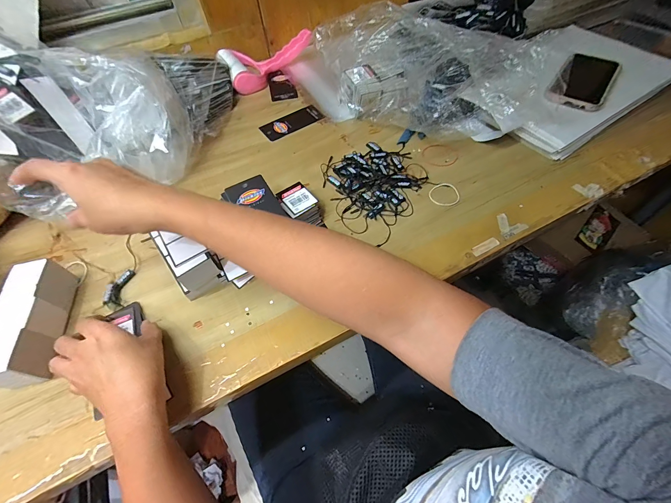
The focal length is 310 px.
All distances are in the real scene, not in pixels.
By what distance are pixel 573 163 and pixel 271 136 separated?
1.518 feet

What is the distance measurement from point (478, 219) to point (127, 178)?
37.9 cm

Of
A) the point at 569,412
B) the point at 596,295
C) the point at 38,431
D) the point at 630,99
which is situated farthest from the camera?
the point at 596,295

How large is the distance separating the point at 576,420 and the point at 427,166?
365 millimetres

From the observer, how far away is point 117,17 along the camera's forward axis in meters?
0.567

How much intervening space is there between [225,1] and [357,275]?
63.4 cm

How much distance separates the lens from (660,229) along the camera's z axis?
34.10 inches

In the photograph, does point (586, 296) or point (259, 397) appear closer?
point (259, 397)

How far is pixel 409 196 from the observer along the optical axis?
41.8 cm

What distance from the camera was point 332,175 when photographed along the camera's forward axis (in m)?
0.450

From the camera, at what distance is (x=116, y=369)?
0.830ft

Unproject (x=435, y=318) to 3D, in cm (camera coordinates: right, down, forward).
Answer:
(6.8, 4.5, 20.2)

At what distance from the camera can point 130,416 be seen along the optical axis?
0.237 meters

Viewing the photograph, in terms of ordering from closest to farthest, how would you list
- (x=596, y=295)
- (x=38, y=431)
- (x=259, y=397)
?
(x=38, y=431) → (x=259, y=397) → (x=596, y=295)

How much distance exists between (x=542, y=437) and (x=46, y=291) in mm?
458

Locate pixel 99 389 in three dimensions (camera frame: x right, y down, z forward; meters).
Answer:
(-0.188, 0.111, 0.249)

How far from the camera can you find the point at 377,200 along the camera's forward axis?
414mm

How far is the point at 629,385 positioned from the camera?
0.161m

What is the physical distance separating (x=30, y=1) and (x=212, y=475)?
116.2 cm

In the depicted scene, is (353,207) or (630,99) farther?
(630,99)

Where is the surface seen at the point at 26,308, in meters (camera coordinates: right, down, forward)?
(-0.305, 0.057, 0.312)

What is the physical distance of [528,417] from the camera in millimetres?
168

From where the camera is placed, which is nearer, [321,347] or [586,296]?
[321,347]
